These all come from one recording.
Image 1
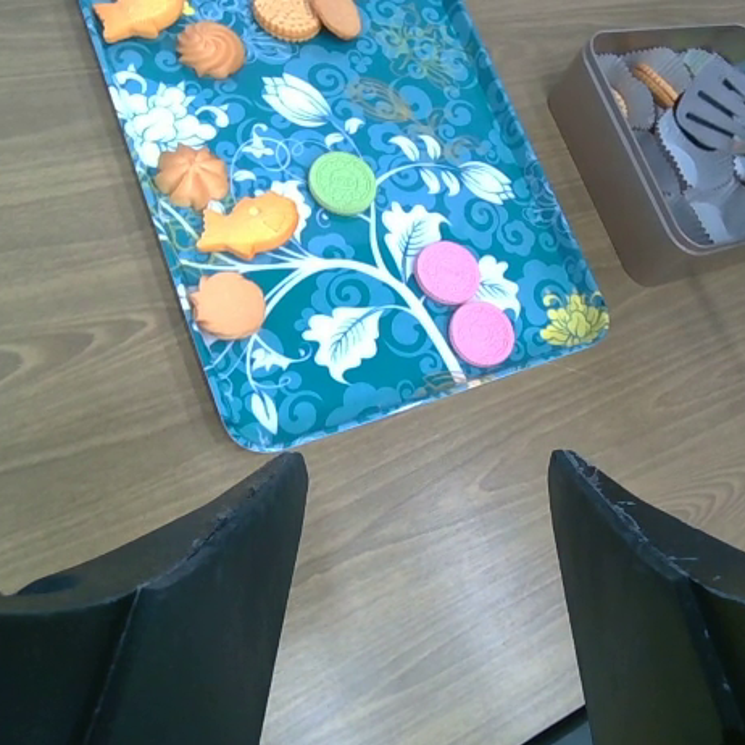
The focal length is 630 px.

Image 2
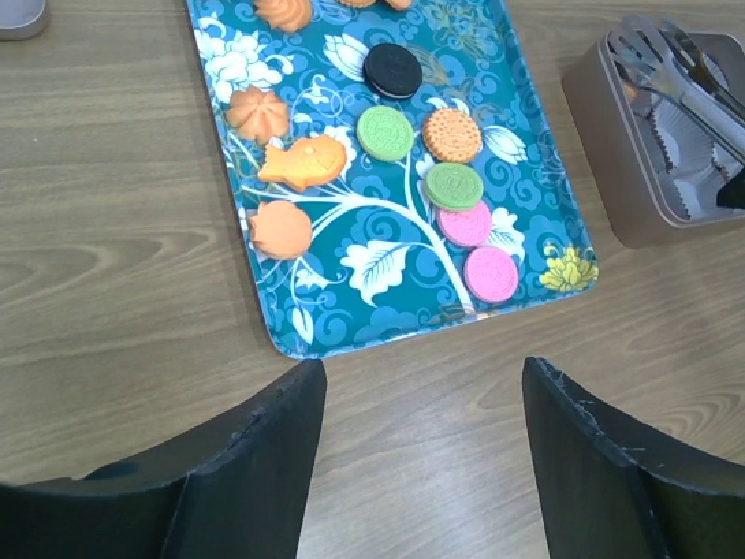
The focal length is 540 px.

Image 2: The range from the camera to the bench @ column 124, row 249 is 13 in.
